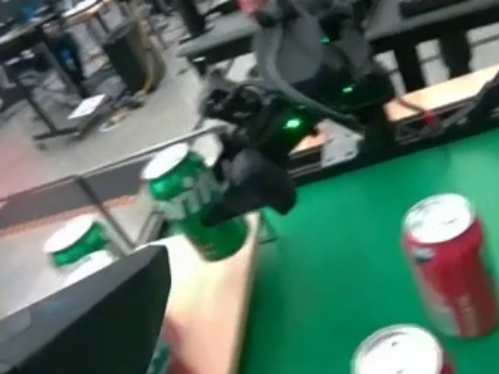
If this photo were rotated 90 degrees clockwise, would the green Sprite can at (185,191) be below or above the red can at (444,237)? Above
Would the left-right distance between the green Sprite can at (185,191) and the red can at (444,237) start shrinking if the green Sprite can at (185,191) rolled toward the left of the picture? No
